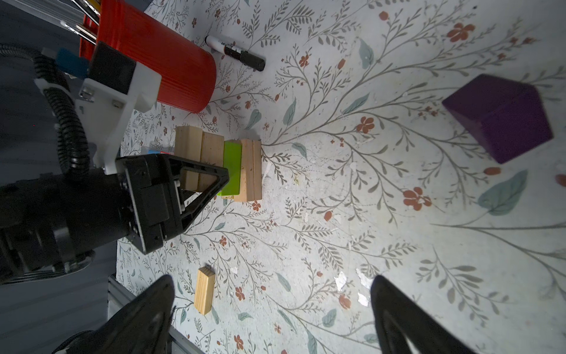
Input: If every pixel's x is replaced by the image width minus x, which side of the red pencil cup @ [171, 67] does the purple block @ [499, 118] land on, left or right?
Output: left
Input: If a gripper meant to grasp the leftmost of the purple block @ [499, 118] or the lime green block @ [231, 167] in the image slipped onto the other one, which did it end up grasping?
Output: the purple block
